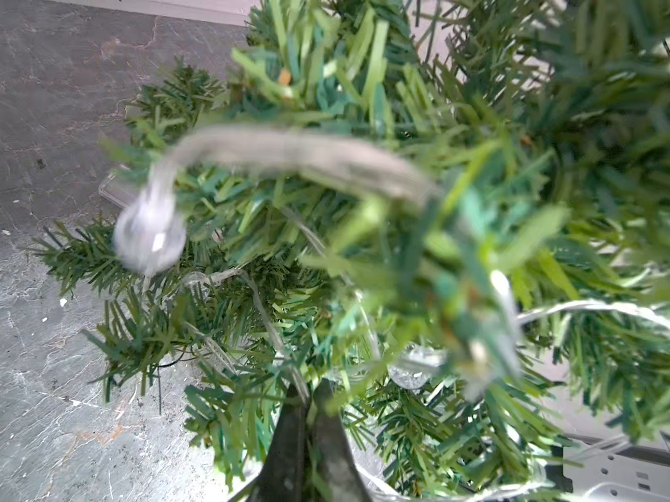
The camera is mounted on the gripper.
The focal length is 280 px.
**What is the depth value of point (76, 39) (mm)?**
275

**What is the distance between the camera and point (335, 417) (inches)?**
3.1

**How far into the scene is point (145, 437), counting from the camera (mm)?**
239

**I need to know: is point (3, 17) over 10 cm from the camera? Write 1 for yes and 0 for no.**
1

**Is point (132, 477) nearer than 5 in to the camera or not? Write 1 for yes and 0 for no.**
0

